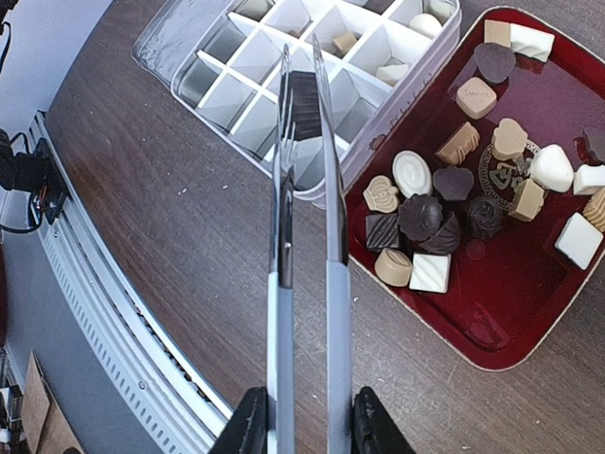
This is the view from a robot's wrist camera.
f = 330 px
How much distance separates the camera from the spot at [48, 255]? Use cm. 42.2 cm.
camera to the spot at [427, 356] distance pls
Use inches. 8.3 in.
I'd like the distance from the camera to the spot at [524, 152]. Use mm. 192 mm.
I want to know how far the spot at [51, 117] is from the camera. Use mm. 487 mm.
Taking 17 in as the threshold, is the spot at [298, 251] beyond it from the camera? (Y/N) N.
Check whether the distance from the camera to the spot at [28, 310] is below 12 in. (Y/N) N.
